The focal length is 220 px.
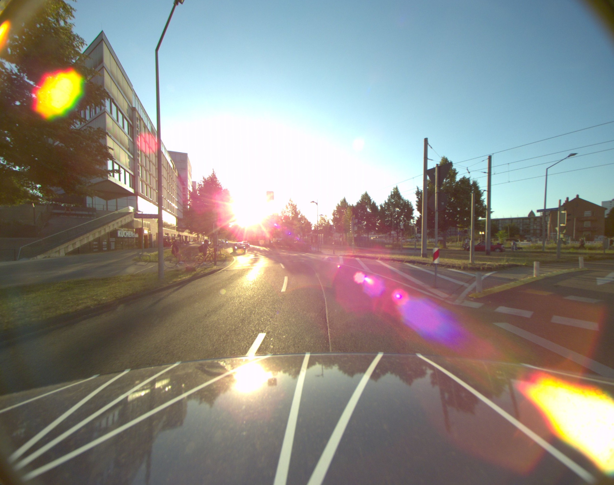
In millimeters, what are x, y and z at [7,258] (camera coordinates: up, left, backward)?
(-1085, 24681, -17705)

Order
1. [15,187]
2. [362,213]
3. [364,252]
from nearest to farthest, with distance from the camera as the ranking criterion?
[15,187] < [364,252] < [362,213]

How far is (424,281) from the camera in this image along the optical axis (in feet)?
27.5

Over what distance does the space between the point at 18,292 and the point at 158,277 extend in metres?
4.13

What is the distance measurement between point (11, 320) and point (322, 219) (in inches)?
1821

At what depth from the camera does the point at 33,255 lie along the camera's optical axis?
18522 millimetres

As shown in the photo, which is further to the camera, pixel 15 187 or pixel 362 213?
pixel 362 213

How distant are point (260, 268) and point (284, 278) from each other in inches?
169

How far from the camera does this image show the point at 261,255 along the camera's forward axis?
24753mm

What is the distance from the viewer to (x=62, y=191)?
7115 mm

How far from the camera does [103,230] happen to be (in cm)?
2808

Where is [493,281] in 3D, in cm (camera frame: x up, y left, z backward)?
(-133, -680, -791)

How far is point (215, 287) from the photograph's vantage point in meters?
8.29

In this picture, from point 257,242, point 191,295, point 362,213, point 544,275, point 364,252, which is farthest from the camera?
point 257,242

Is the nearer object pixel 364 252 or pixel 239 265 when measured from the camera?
pixel 239 265

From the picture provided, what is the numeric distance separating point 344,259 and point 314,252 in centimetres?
933

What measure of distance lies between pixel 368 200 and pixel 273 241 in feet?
87.4

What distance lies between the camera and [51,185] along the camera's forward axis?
6.72 metres

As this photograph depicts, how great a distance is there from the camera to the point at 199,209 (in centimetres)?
2982

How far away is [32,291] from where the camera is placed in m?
7.78

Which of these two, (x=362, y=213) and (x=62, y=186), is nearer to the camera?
(x=62, y=186)

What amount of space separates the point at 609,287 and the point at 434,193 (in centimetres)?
3024

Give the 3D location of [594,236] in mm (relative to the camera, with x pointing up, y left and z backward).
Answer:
(2321, -76711, -57763)
